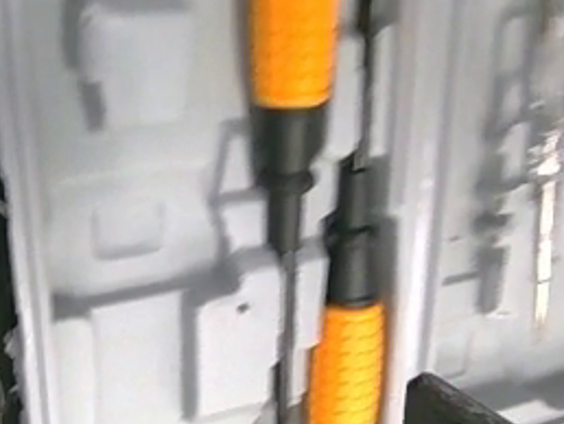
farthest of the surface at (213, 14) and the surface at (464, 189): the surface at (464, 189)
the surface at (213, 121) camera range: 23.1 centimetres
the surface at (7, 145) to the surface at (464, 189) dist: 15.7 centimetres
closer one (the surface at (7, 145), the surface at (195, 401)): the surface at (7, 145)
